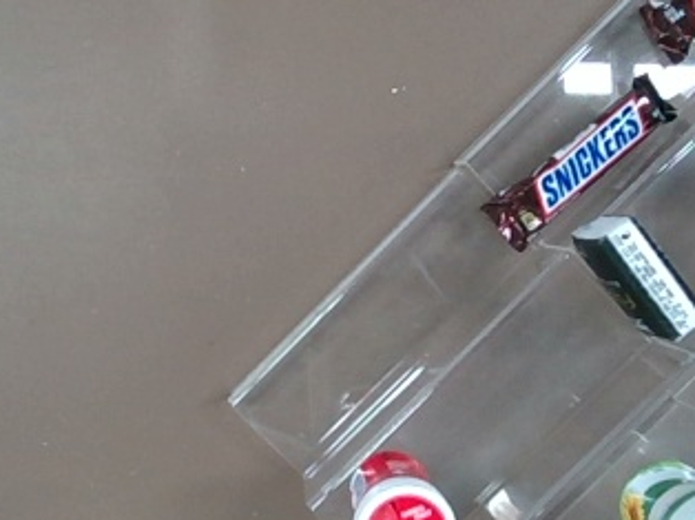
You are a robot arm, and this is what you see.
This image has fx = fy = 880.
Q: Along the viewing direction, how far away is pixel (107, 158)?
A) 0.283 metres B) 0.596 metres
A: B
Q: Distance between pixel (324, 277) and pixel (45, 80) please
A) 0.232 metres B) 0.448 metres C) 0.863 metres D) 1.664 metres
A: A
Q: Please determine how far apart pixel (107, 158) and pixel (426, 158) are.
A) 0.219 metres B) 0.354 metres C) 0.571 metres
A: A
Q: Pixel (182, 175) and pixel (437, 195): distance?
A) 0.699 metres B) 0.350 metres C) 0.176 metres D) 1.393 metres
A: C
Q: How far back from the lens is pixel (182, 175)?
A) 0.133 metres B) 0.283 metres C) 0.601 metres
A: C
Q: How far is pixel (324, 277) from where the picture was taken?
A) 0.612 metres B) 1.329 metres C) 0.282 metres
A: A
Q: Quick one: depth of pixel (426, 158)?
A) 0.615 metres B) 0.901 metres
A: A
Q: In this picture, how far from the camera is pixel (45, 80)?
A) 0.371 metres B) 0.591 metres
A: B
